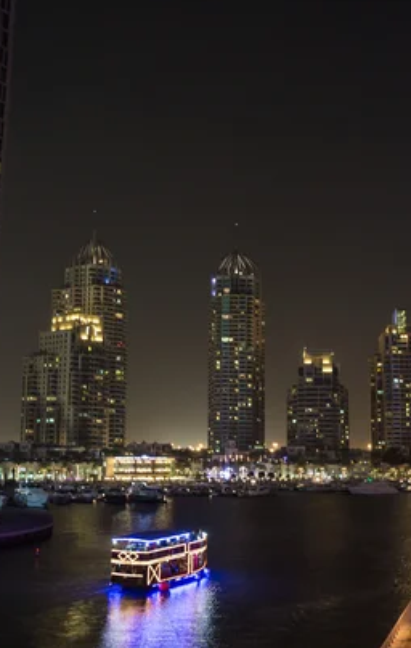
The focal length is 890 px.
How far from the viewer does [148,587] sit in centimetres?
7931

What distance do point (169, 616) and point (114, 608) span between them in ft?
17.2

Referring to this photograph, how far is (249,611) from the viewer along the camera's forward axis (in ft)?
229

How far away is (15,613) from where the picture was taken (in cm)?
6766

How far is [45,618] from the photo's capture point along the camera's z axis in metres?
66.1

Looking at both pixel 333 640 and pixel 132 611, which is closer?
pixel 333 640

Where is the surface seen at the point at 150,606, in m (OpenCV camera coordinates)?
(-4.51, 23.03, 72.37)

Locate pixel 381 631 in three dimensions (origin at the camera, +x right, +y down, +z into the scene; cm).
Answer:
(1229, 2145, 6215)

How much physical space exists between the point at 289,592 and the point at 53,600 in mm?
21152

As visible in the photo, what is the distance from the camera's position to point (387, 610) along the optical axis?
70632 mm

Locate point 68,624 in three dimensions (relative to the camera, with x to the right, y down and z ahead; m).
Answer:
(-9.84, 21.54, 63.73)

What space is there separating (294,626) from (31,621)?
19.1m

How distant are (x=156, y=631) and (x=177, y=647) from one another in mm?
5369

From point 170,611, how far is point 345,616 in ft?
45.0

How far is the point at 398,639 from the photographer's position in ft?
146

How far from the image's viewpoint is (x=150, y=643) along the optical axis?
5829cm

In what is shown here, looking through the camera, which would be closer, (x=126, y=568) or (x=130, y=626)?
(x=130, y=626)

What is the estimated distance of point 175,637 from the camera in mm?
60042

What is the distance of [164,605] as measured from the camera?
241 feet

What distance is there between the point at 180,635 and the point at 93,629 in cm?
643
